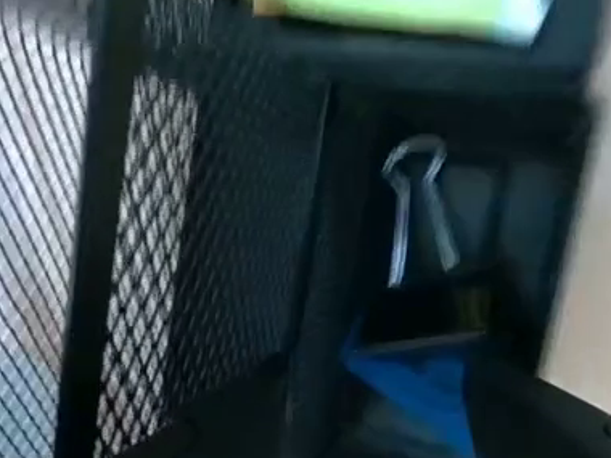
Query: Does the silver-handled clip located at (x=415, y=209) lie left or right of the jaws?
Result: right
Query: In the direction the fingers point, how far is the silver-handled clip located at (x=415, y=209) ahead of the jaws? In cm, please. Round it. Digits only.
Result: 4
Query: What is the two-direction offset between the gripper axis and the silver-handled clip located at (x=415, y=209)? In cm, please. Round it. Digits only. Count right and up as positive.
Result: (1, 3)
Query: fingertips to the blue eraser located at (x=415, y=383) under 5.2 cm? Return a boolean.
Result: true
